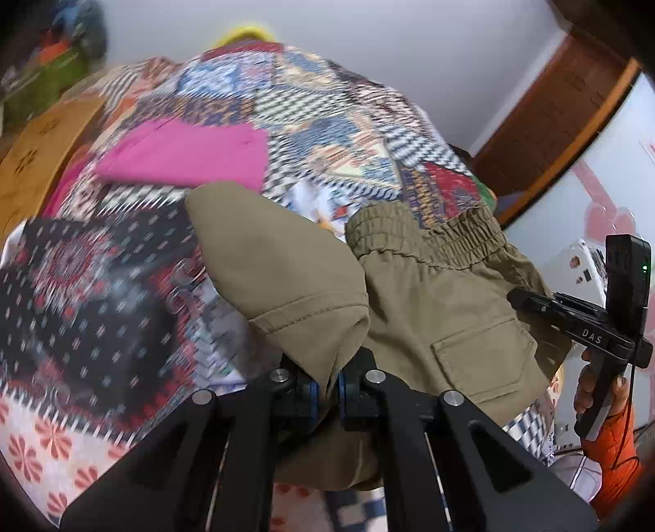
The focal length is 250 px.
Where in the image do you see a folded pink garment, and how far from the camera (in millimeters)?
(184, 156), 267 millimeters

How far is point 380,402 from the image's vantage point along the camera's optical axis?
7.0 centimetres

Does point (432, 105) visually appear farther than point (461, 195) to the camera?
Yes

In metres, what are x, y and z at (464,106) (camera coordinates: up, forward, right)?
(1.302, 1.553, 1.120)

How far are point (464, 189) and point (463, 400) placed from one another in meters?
0.48

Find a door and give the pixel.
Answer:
(549,111)

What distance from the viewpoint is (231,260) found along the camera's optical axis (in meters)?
0.09

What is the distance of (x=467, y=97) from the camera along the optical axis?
1468 millimetres

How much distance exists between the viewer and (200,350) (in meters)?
0.17

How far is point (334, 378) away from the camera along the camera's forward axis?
82 millimetres

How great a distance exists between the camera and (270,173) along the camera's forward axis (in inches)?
12.74

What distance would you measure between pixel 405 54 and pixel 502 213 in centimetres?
118.2

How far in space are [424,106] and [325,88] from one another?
4.968ft

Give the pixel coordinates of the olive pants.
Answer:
(430,303)

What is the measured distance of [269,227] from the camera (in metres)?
0.10

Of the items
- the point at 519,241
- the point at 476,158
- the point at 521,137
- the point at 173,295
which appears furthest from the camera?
the point at 476,158

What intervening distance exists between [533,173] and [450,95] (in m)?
0.91

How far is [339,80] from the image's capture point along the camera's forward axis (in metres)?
0.51

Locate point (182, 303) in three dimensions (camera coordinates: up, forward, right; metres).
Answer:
(-0.032, 0.176, -0.117)

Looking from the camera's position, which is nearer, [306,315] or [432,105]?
[306,315]
